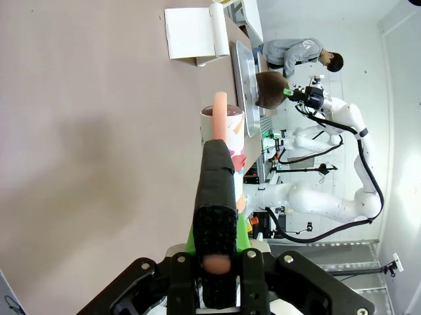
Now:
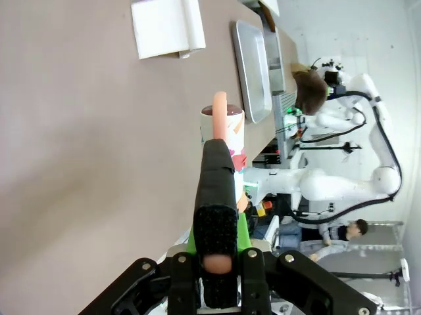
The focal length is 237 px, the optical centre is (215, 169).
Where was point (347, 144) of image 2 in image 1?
[323, 165]
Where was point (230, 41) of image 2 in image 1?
[230, 59]
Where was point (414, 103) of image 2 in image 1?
[387, 125]
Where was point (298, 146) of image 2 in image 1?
[275, 169]
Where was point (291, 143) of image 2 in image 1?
[268, 166]
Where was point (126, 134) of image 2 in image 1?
[158, 125]
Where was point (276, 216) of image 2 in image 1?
[261, 234]
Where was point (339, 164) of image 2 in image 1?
[315, 185]
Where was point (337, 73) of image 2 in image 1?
[322, 90]
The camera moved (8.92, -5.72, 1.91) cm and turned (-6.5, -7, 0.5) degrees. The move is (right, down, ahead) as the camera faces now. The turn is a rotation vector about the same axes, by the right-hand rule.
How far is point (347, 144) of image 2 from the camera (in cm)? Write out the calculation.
Match in image 1: (323, 165)
Lens distortion: too large to triangulate
Depth ≈ 229.7 cm
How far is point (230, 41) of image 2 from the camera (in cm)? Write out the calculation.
Match in image 1: (230, 59)
Lens distortion: too large to triangulate
Depth ≈ 67.1 cm
